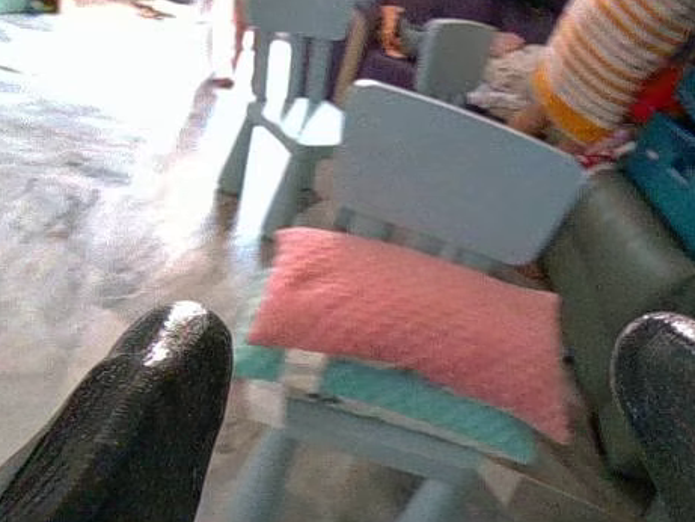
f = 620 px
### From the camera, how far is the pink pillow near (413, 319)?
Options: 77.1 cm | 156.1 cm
77.1 cm

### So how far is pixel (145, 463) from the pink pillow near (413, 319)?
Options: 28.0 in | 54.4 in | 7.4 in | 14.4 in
28.0 in

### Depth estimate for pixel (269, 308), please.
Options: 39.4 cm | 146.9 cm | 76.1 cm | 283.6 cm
76.1 cm

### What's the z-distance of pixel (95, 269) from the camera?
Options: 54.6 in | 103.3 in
54.6 in

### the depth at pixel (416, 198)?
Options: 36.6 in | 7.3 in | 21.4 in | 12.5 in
36.6 in

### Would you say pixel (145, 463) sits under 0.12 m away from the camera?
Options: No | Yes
Yes

